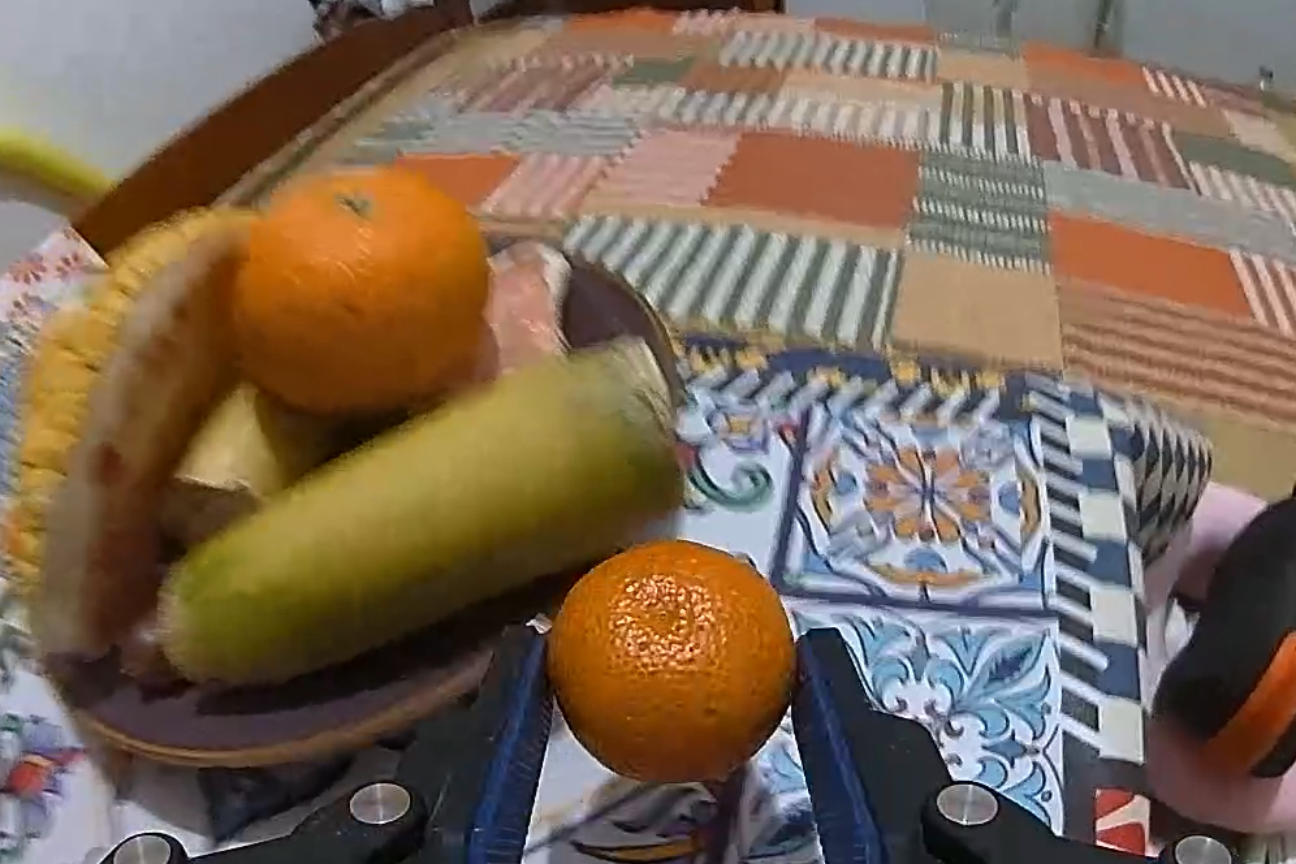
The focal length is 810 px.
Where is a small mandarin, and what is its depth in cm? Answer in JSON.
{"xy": [672, 660], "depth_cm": 10.5}
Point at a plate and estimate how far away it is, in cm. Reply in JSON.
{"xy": [272, 729], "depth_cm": 14.0}
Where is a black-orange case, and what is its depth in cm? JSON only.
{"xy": [1261, 651], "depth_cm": 22.3}
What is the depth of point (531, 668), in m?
0.106
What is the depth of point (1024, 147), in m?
0.727
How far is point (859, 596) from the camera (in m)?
0.176
